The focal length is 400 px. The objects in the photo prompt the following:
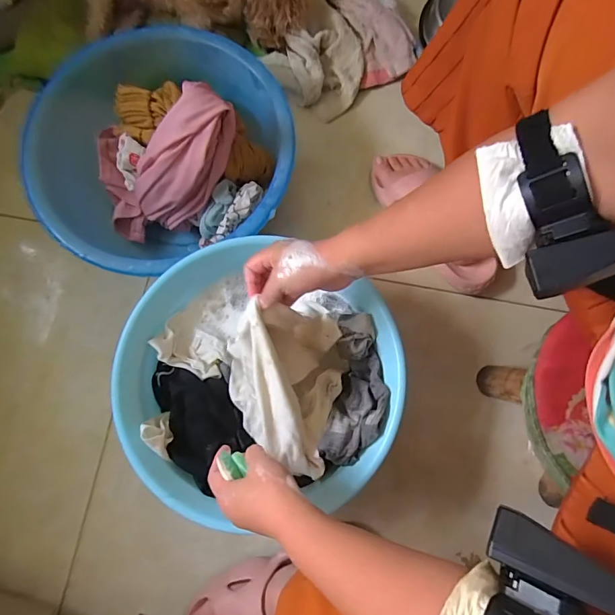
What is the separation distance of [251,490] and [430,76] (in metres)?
0.498

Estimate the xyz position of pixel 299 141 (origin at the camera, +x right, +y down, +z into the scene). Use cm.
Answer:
(-1.4, -28.6, 69.6)

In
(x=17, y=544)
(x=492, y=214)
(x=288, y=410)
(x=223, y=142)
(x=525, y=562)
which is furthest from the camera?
(x=17, y=544)

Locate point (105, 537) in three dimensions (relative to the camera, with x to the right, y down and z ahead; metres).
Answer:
(-0.290, 0.330, 0.581)

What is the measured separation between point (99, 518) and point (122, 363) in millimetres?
275

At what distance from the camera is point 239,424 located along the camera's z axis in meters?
0.524

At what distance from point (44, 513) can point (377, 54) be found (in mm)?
919

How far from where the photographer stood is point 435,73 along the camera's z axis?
47.6cm

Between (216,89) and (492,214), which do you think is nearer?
(492,214)

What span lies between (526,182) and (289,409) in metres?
0.314

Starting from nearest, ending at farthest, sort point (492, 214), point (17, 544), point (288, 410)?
point (492, 214) → point (288, 410) → point (17, 544)

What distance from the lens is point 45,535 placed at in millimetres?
582

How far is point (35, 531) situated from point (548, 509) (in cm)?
73.4

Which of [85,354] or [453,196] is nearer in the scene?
[453,196]

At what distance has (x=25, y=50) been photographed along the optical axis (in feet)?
2.299

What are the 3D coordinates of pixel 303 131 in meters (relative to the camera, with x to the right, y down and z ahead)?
(-0.008, -0.304, 0.698)

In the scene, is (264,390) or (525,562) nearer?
(525,562)

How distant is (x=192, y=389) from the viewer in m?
0.518

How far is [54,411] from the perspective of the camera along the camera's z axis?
0.601m

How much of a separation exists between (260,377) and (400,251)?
21.0cm

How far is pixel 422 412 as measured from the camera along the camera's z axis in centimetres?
60.3

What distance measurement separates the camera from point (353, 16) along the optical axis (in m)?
0.713

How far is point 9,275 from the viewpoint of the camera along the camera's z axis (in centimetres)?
64.8
